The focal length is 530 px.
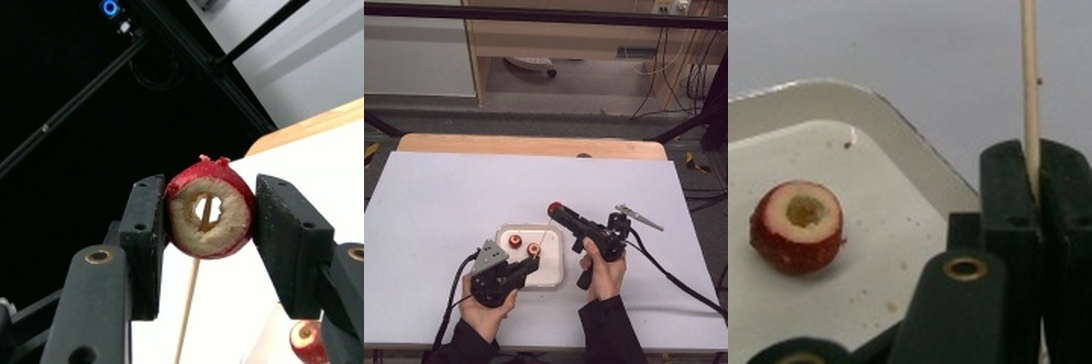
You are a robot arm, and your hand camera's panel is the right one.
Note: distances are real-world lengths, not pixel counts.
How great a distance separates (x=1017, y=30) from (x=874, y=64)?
0.121 meters

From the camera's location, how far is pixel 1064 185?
8.3 centimetres

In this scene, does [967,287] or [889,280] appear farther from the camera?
[889,280]

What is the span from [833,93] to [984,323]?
191 mm

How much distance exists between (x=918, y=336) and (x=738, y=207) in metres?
0.154

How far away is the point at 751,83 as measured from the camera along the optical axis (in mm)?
255

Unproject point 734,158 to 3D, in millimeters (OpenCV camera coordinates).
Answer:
(-68, -9, 217)

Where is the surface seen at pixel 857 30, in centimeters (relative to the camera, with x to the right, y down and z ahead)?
(-3.0, -8.8, 30.7)

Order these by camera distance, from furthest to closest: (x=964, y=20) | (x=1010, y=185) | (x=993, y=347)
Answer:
1. (x=964, y=20)
2. (x=1010, y=185)
3. (x=993, y=347)

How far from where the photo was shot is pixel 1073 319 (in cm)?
7.5

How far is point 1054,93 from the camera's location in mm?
309

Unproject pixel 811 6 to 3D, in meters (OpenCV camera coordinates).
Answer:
(-0.057, -0.104, 0.315)

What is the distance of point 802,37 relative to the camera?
0.290m

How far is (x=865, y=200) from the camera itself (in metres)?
0.215

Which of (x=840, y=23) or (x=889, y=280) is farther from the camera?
(x=840, y=23)

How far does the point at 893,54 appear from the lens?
0.298m

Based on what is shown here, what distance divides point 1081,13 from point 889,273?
302 millimetres

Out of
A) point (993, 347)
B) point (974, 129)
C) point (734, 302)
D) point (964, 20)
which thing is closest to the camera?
point (993, 347)

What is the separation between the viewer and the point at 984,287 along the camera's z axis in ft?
0.219

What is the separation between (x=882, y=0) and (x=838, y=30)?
0.052m

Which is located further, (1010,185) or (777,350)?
(1010,185)

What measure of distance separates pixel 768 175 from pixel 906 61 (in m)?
0.118

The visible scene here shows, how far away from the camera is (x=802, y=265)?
177 mm
